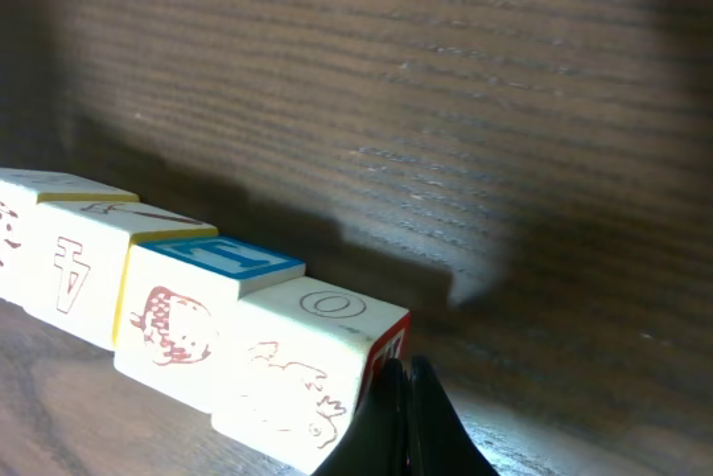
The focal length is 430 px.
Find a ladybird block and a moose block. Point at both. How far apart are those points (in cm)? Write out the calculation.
Ladybird block: at (192, 277), depth ≈ 9.0 cm
Moose block: at (89, 232), depth ≈ 9.8 cm
Offset in the image plane ≈ 2.9 cm
Depth offset = 9.8 − 9.0 = 0.8 cm
Distance = √(offset in the image plane² + depth offset²) = √(2.9² + 0.8²) = 3.0 cm
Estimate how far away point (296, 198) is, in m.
0.114
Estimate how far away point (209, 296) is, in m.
0.089
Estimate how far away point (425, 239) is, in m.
0.104
